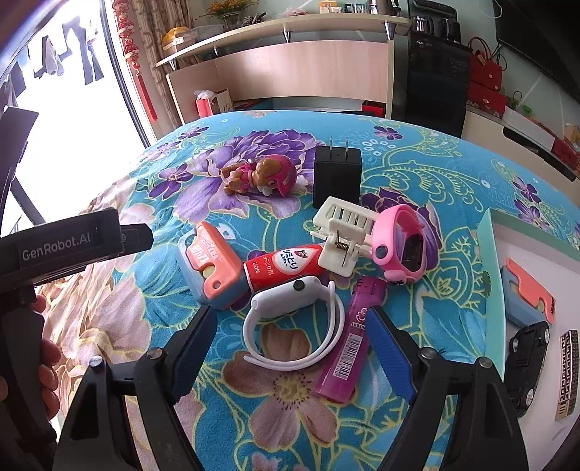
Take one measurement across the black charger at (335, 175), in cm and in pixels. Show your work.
Real size ≈ 3.8 cm
Edge pixels: (313, 175), (361, 177)
Size in pixels = √((361 − 313)² + (177 − 175)²) = 48 px
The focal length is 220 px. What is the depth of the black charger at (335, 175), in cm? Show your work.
Distance from the camera = focal length × real size ÷ size in pixels = 220 × 3.8 ÷ 48 = 17.4 cm
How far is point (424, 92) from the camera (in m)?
0.753
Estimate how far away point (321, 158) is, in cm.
16.2
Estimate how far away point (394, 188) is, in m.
0.202
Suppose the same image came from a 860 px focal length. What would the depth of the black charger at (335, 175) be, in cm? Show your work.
Distance from the camera = focal length × real size ÷ size in pixels = 860 × 3.8 ÷ 48 = 68.1 cm
